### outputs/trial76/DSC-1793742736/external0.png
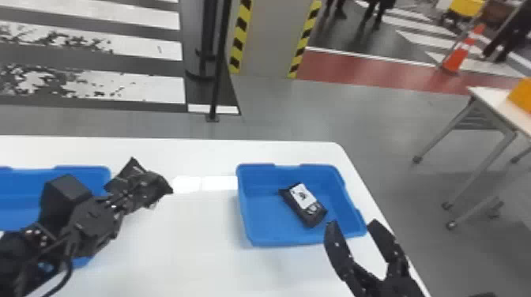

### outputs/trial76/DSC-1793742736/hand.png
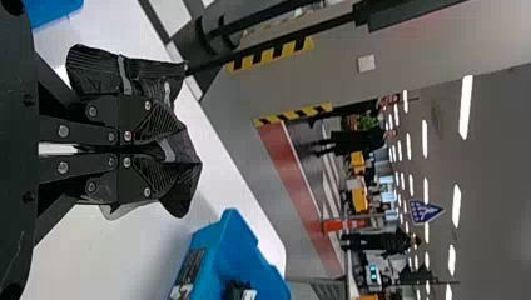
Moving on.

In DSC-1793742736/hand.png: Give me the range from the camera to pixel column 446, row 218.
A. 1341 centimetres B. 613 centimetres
B. 613 centimetres
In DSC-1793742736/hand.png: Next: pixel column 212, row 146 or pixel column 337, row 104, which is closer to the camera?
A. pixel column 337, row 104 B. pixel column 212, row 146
B. pixel column 212, row 146
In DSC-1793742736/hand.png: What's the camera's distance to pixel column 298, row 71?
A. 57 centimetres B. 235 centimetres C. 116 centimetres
B. 235 centimetres
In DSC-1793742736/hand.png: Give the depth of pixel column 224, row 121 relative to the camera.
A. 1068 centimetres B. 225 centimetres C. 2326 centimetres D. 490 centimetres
B. 225 centimetres
